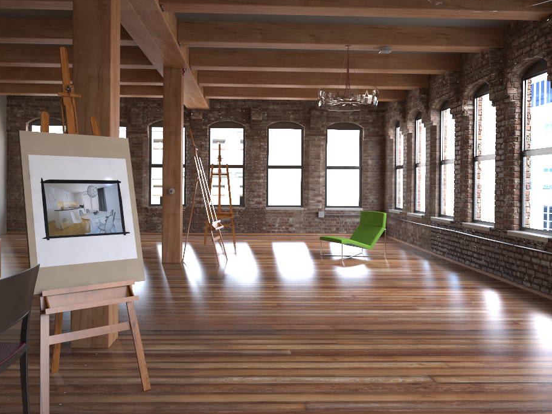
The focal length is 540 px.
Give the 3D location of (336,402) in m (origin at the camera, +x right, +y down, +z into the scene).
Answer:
(0.35, 1.14, 3.16)

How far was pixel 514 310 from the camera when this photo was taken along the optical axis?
556cm

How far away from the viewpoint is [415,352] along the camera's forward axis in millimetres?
4131

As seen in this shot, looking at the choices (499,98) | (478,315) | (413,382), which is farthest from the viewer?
(499,98)

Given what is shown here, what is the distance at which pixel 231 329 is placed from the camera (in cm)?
470

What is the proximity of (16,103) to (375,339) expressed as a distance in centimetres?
1164

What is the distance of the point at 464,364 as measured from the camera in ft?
12.7

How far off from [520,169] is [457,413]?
16.1 feet

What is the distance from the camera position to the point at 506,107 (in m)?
7.18

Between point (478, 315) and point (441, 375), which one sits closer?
point (441, 375)

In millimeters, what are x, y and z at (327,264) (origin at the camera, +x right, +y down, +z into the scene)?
(811, 910, 8562)

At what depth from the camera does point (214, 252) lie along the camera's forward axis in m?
9.88

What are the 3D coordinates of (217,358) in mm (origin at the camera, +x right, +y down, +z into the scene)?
(-427, 1096, 3905)

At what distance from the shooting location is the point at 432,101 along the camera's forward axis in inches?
387

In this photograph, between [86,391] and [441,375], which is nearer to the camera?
[86,391]

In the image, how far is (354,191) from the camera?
1365cm

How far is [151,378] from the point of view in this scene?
3502 mm

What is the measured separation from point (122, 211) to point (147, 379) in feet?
3.45

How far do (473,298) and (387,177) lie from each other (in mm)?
7285

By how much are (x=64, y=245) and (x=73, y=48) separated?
1.70 metres

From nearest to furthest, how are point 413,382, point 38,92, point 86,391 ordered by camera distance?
1. point 86,391
2. point 413,382
3. point 38,92

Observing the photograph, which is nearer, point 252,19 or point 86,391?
point 86,391

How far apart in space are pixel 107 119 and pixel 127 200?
91cm
